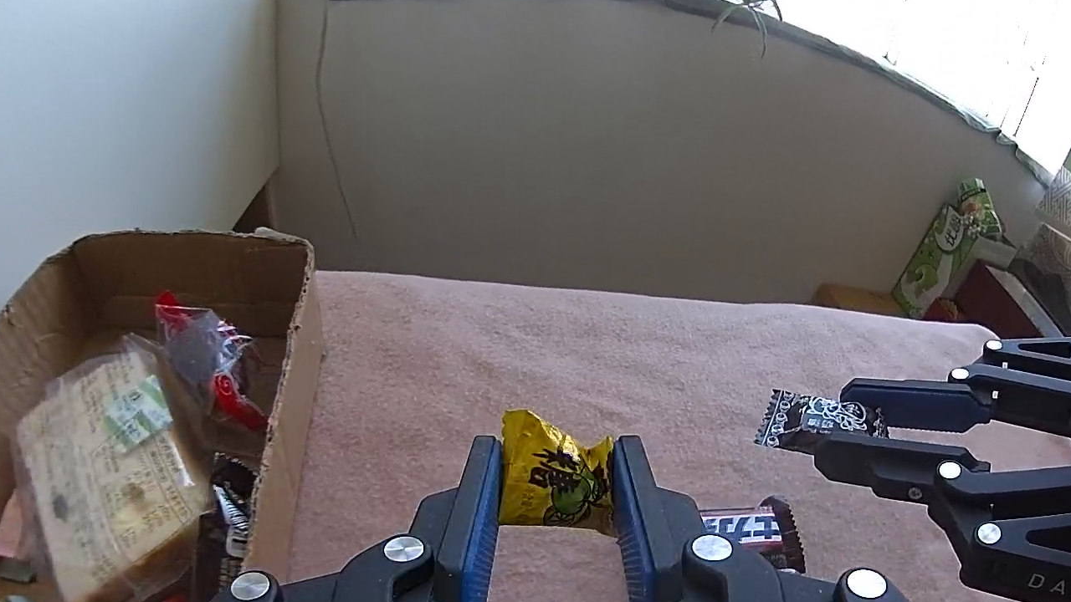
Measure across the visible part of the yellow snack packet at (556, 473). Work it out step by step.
Physical size ≈ 2.4 cm
Edges: (555, 527), (558, 428)
Size in the image = √((558 - 555)² + (527 - 428)²) = 99 px
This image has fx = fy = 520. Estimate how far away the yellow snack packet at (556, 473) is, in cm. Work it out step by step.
Distance = focal length · physical size / size in the image = 520 · 2.4 / 99 = 12.6 cm
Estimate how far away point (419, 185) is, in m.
0.676
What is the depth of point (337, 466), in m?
0.203
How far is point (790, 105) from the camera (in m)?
0.658
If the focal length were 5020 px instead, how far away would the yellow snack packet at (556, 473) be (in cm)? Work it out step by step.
Distance = focal length · physical size / size in the image = 5020 · 2.4 / 99 = 121.7 cm
